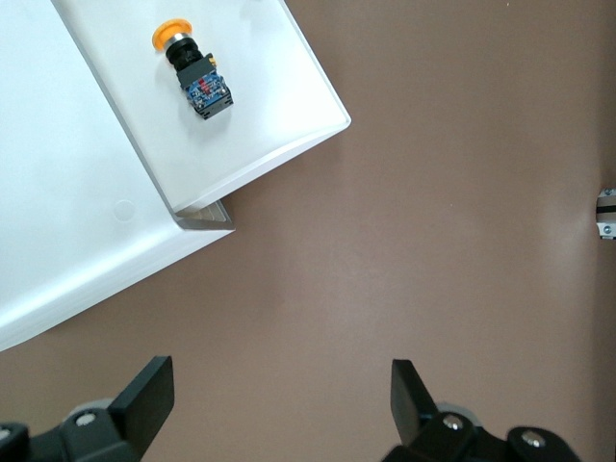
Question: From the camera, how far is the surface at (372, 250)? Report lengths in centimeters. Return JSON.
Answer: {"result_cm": 57.0}

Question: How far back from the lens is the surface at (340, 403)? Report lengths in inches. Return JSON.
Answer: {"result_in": 22.4}

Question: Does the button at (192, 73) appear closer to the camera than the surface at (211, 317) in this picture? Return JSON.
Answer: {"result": true}

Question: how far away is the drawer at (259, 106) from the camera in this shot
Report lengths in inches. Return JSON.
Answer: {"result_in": 13.9}

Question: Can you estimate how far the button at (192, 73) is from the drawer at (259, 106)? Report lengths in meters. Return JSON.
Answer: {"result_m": 0.065}

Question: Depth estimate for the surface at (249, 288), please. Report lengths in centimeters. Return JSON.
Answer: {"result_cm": 56.6}

